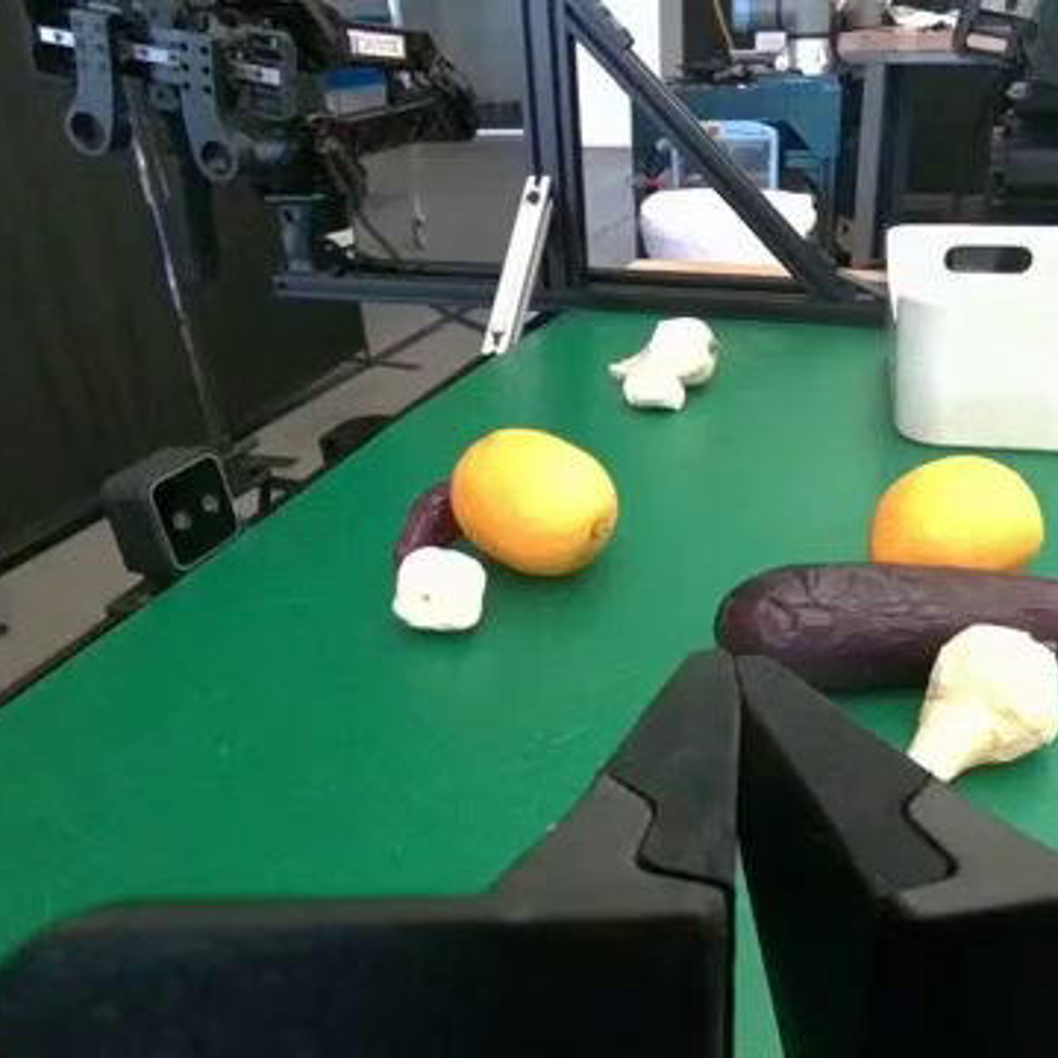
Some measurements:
Input: To keep the long purple eggplant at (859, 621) in view, which half of the photo should you cover, the right or left?
(a) right (b) left
Output: (b) left
Input: When the white basket at (1030, 342) is dragged toward the photo's centre, which side of it trails, right or left?
(a) right (b) left
Output: (a) right
Input: Would shifting the orange fruit at (533, 489) a little to the left in the picture bring it closer to the garlic bulb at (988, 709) there?
(a) no (b) yes
Output: (a) no
Input: To tow the garlic bulb over to the orange fruit at (533, 489), which way should the robot drag it, left or right?
(a) right (b) left
Output: (b) left
